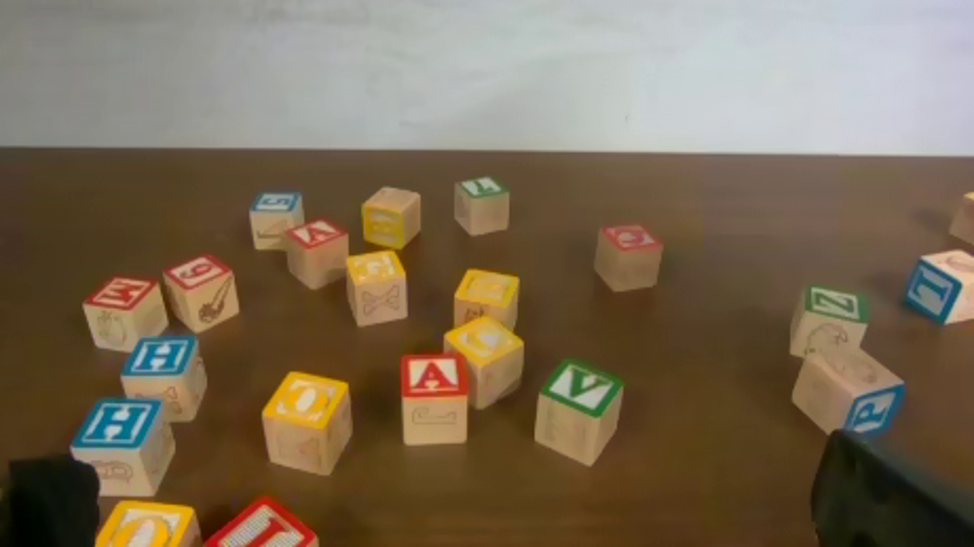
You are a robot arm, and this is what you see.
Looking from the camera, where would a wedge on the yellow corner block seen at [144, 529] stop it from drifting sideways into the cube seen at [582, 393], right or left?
right

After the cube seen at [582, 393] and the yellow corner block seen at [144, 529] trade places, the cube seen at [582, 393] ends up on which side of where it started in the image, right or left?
left

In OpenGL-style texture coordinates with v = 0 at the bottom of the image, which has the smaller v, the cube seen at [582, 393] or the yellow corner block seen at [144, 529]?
the yellow corner block

